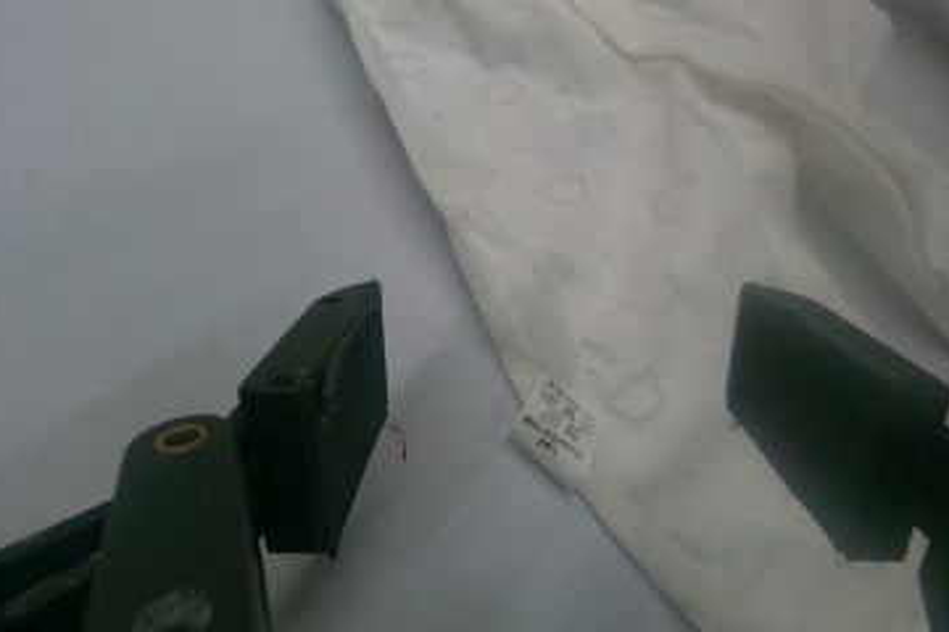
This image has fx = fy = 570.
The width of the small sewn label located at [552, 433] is 2.2 centimeters.
